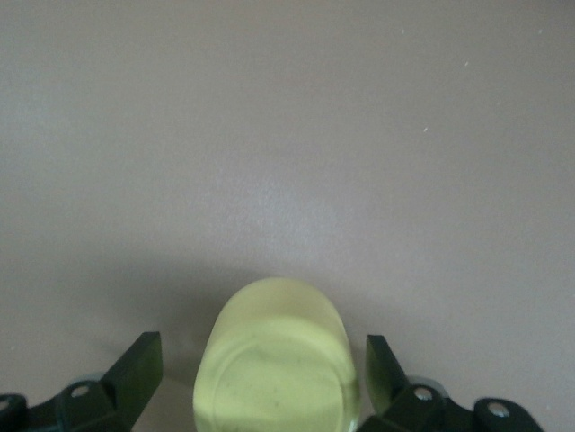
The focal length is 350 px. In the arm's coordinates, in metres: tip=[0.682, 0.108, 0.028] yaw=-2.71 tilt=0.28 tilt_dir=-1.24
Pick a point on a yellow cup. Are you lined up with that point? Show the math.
Yellow cup: pixel (277, 355)
Spot straight below the gripper: (266, 344)
Error right in the image ≈ 0.005 m
Error up in the image ≈ 0.006 m (measured in the arm's xy plane; from this camera angle, the point appears below the landing spot)
Image right, in the arm's axes = (cos(yaw), sin(yaw)) = (cos(-2.71), sin(-2.71)) = (-0.908, -0.418)
Image up, in the arm's axes = (-sin(yaw), cos(yaw)) = (0.418, -0.908)
Move = error right * image right + error up * image up = 0.005 * (-0.908, -0.418) + 0.006 * (0.418, -0.908) = (-0.002, -0.008) m
Goal = tip + move = (0.682, 0.108) + (-0.002, -0.008) = (0.680, 0.100) m
Length of the move = sqrt((-0.002)^2 + (-0.008)^2) = 0.008 m
Lined up (within 0.02 m)? 0.008 < 0.02, so yes
